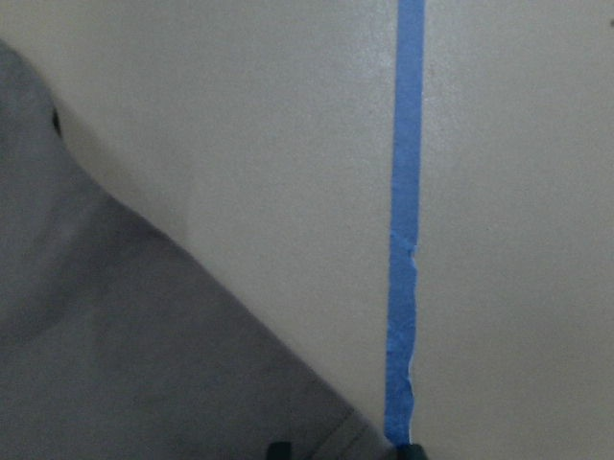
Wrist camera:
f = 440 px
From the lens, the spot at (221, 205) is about 164 mm away.
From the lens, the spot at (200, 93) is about 170 mm away.
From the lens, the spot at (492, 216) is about 160 mm away.
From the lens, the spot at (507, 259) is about 158 mm away.
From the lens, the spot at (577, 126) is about 163 mm away.
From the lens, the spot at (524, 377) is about 152 mm away.
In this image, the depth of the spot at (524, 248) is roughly 158 mm.
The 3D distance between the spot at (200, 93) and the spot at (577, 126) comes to 141 mm.
